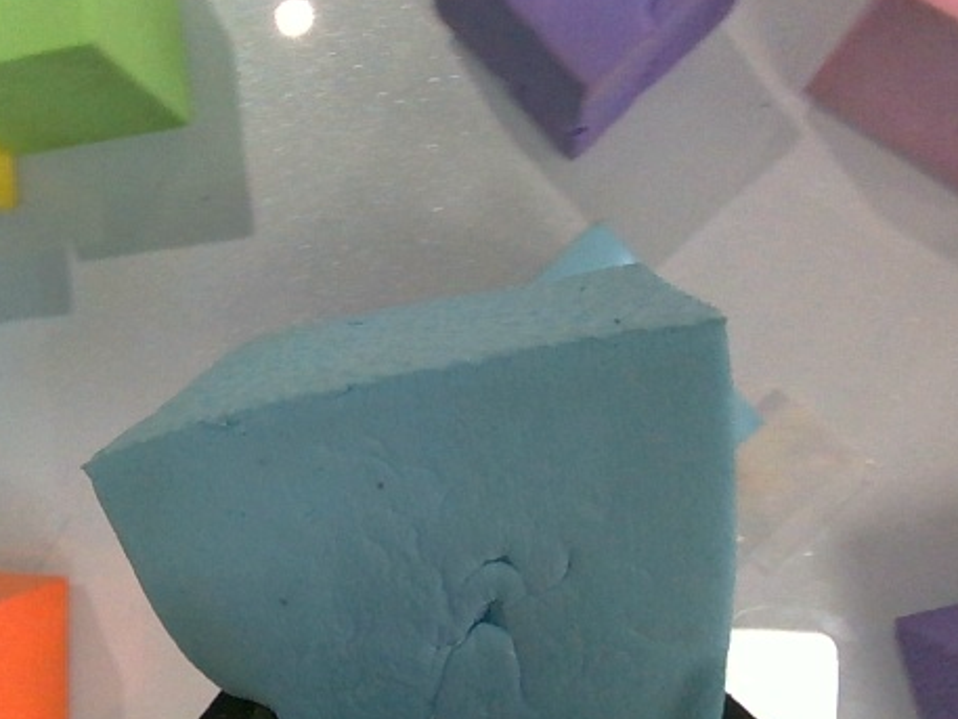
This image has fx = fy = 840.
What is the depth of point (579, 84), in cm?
18.6
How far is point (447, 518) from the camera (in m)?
0.08
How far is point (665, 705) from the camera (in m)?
0.08
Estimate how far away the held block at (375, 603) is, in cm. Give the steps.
Physical span ≈ 5.7 cm
Edge pixels: (151, 603), (730, 603)
Span in the image = 730 − 151 = 579 px
Distance from the camera = focal length × physical span ÷ span in the image = 840 × 5.7 ÷ 579 = 8.3 cm
